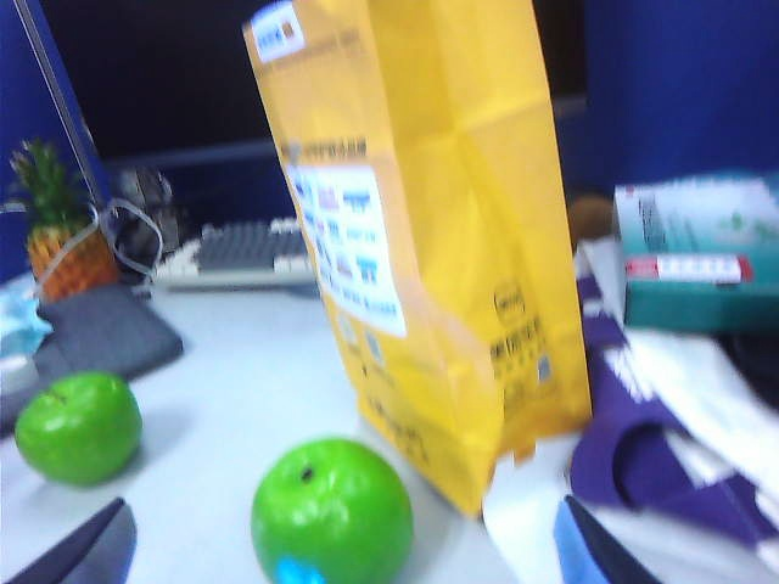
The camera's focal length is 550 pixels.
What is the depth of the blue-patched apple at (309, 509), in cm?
27.5
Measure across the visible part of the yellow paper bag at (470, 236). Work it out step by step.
Physical size: about 15.3 cm
Edges: (316, 273), (565, 215)
Apparent size = sqrt((565 - 316)^2 + (273 - 215)^2) = 256 px
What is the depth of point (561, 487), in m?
0.318
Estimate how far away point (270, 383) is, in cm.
50.1
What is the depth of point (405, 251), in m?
0.257
